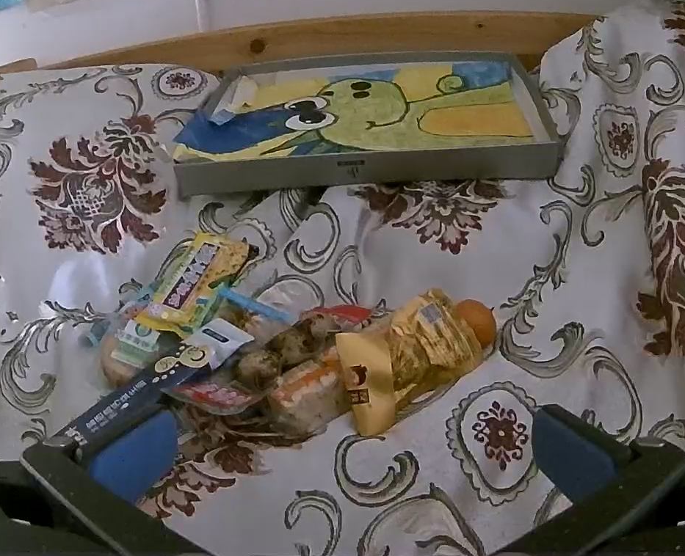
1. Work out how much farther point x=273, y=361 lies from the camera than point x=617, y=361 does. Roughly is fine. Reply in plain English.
2 inches behind.
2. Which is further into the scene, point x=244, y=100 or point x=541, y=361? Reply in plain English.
Point x=244, y=100 is more distant.
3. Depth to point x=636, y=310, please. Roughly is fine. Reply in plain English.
13 inches from the camera.
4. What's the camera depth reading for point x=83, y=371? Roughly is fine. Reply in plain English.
Depth: 15 inches.
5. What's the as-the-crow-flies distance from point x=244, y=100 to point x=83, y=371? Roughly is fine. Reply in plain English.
Somewhere around 16 inches.
